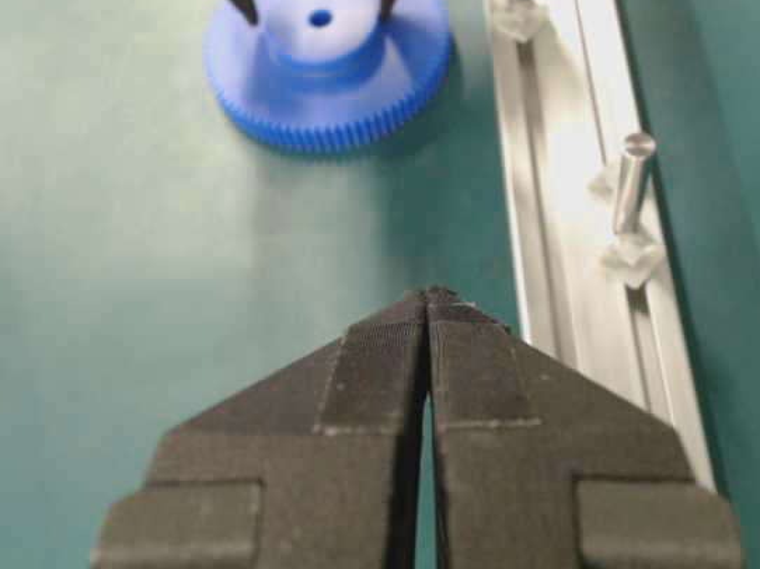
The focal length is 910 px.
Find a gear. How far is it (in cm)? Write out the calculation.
Location: (323, 79)
Edges: (214, 88), (446, 11)
Size in pixels = √((446 - 214)² + (88 - 11)²) = 244 px
Physical size ≈ 11.3 cm
Depth = focal length × physical size / size in pixels = 910 × 11.3 / 244 = 42.1 cm
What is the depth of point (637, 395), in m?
0.326
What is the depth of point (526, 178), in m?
0.376
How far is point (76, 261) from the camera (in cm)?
40.3
